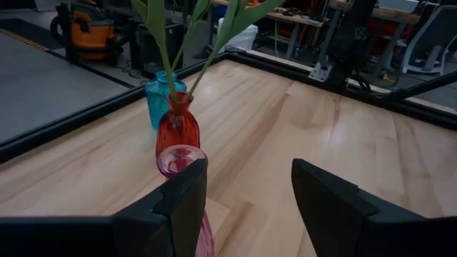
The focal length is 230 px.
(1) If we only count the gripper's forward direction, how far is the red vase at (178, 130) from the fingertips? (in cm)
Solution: 20.3 cm
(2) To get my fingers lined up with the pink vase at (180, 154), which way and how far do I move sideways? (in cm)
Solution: left: 4.6 cm
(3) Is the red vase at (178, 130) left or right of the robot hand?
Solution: left
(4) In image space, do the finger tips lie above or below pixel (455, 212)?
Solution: above
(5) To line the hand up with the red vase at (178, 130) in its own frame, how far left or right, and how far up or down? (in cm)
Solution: left: 8.1 cm, then down: 5.4 cm
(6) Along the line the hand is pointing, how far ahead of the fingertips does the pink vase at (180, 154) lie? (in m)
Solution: 0.053 m
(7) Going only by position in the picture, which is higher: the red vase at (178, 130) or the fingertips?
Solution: the red vase at (178, 130)
